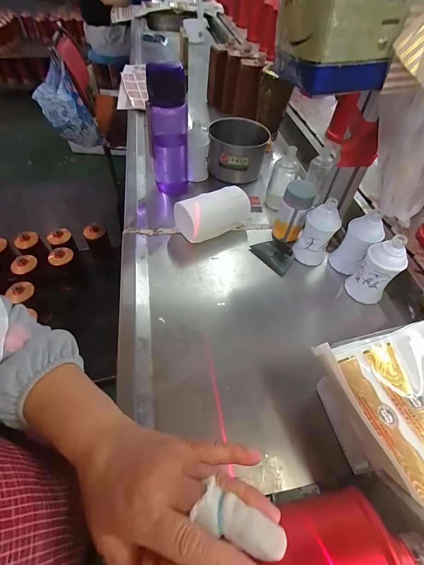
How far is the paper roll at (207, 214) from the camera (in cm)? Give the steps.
Edge pixels: (176, 226), (250, 202)
Physical span ≈ 14.9 cm
Span in pixels = √((250 - 176)² + (226 - 202)²) = 78 px
Focal length ≈ 290 px
Distance from the camera = focal length × physical span / span in pixels = 290 × 14.9 / 78 = 55.4 cm
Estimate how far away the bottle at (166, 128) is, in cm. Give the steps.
Edge pixels: (168, 62), (167, 195)
Physical span ≈ 26.1 cm
Span in pixels = √((168 - 167)² + (195 - 62)²) = 133 px
Distance from the camera = focal length × physical span / span in pixels = 290 × 26.1 / 133 = 56.9 cm
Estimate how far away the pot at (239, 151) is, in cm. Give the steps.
Edge pixels: (237, 117), (237, 185)
Physical span ≈ 15.8 cm
Span in pixels = 185 - 117 = 68 px
Distance from the camera = focal length × physical span / span in pixels = 290 × 15.8 / 68 = 67.4 cm
